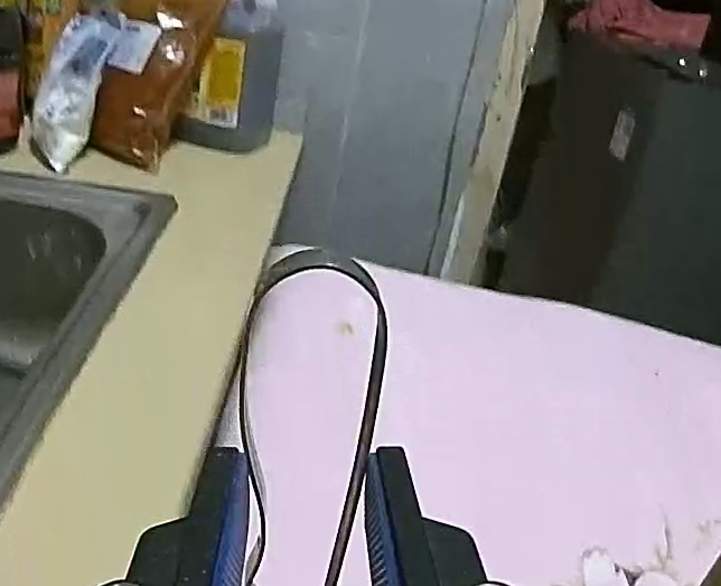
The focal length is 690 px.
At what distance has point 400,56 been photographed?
0.750 metres

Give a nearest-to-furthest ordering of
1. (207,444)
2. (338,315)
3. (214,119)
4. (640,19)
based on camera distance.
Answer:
(207,444), (338,315), (214,119), (640,19)

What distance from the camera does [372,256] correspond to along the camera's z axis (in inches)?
34.76

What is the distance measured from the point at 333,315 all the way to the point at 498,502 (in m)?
0.181

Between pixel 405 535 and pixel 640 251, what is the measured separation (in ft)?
4.257

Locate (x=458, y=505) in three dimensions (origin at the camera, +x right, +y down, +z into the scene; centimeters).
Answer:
(5.4, 11.3, 35.4)

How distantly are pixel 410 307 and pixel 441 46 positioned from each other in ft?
1.253

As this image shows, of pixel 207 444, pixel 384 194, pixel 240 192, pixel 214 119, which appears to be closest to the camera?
pixel 207 444

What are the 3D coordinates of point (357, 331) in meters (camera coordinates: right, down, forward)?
(-0.002, 0.026, 0.469)

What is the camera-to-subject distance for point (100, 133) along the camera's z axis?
0.635 meters

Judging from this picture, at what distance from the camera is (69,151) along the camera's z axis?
1.991 feet

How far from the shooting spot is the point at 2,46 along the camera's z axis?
1.852 ft

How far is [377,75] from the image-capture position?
763mm

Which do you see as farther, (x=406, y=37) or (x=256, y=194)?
(x=406, y=37)

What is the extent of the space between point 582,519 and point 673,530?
0.063m

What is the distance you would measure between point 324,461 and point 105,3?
58.6 cm

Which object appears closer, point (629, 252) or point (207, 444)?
point (207, 444)

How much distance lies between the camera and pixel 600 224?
1.322 metres

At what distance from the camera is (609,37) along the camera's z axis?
60.18 inches

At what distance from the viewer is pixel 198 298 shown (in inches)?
18.58

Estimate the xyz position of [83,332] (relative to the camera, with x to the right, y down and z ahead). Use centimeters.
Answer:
(-17.6, 2.5, 41.2)

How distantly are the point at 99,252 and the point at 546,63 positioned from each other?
1.628 m

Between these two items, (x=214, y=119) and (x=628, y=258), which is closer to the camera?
(x=214, y=119)
